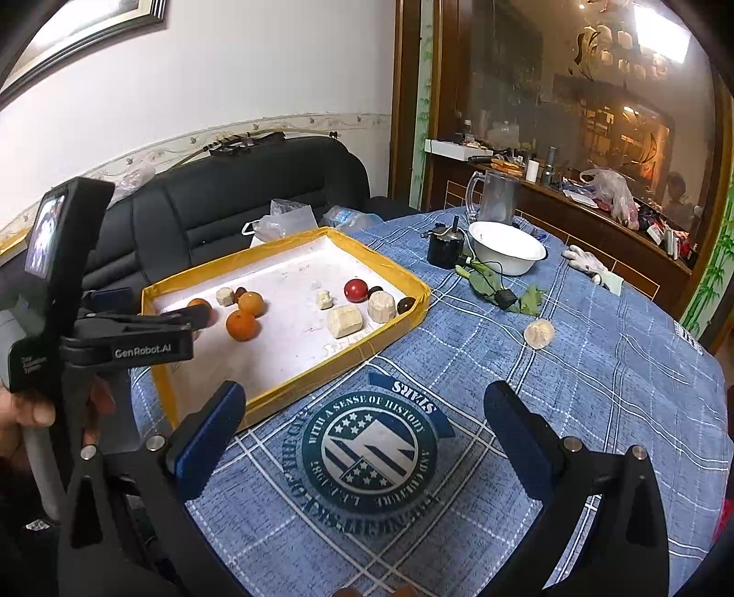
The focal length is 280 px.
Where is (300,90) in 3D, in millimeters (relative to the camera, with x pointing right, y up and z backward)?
(-302, 1030, -1060)

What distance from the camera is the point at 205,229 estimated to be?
0.90m

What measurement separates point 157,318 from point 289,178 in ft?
3.48

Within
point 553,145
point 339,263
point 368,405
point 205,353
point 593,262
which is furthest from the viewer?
point 553,145

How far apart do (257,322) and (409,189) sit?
1.40 metres

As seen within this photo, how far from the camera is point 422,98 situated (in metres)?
1.15

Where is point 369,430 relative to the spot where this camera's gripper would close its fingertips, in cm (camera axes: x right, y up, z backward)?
(0.5, -7.8, -11.0)

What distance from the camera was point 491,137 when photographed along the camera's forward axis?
1.04m

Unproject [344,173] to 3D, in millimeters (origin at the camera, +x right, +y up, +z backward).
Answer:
(-85, 595, -1200)

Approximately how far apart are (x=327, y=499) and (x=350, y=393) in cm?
10.8

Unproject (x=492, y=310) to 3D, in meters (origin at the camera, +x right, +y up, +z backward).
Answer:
(0.184, -0.010, -0.374)

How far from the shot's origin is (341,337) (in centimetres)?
32.4

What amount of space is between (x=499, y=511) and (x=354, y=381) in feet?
0.63

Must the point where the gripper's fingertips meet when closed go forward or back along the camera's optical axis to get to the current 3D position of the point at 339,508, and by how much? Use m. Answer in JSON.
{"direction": "forward", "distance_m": 0.050}

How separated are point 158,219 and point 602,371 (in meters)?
1.22

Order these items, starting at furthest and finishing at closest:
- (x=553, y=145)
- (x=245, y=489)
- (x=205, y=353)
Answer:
(x=553, y=145) → (x=205, y=353) → (x=245, y=489)

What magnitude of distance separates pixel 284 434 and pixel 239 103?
1.31 metres

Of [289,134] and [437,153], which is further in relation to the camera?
[289,134]

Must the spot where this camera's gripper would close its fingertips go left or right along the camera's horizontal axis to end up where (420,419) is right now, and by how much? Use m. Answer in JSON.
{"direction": "right", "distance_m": 0.053}

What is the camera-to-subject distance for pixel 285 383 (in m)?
0.22

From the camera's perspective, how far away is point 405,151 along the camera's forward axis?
134.0 centimetres

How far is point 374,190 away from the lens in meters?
1.61

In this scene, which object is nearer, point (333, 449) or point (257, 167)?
point (333, 449)

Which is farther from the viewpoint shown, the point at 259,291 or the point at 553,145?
the point at 553,145

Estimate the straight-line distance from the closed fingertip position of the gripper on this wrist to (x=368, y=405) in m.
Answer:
0.14

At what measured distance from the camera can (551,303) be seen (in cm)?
39.1

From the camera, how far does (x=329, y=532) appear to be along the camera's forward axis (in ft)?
0.53
